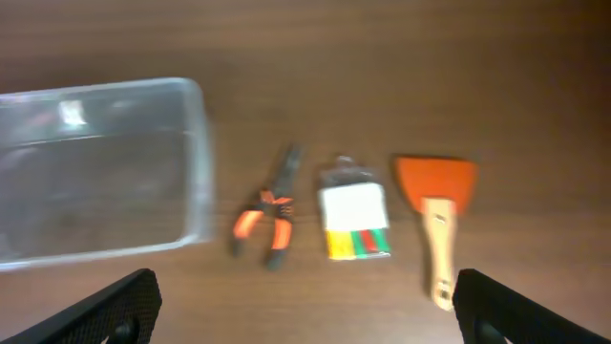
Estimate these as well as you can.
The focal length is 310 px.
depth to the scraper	37.6cm
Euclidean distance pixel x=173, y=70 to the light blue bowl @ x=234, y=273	no light blue bowl in this image
